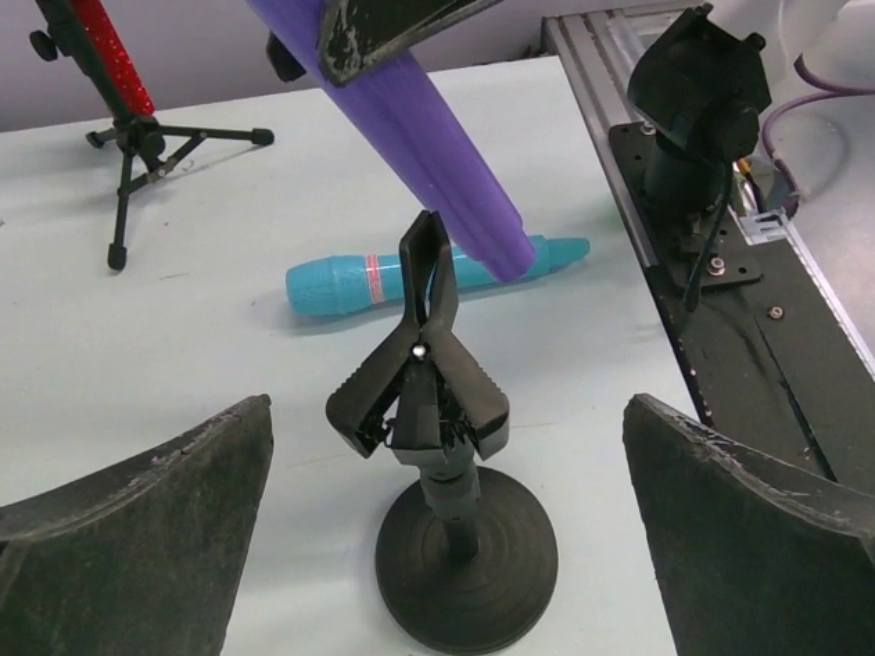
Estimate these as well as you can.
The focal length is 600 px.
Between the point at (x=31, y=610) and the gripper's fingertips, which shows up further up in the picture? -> The gripper's fingertips
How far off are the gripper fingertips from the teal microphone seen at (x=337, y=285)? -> 12.2 inches
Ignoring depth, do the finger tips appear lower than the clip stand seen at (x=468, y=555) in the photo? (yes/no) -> No
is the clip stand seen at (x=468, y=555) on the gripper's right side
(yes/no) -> Yes
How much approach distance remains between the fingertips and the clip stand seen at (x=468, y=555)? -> 1.7 inches
